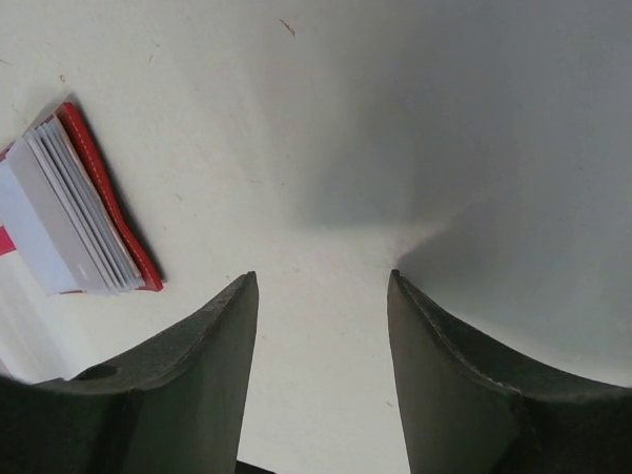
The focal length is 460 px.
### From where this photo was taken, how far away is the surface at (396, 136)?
12.5 cm.

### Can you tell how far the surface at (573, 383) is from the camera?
6.5 cm.

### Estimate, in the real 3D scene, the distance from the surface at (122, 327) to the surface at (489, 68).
29.2 cm.

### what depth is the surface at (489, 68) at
10.3 cm.

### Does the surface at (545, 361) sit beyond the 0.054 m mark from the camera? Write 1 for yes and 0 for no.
1

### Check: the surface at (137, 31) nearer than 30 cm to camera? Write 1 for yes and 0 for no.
1

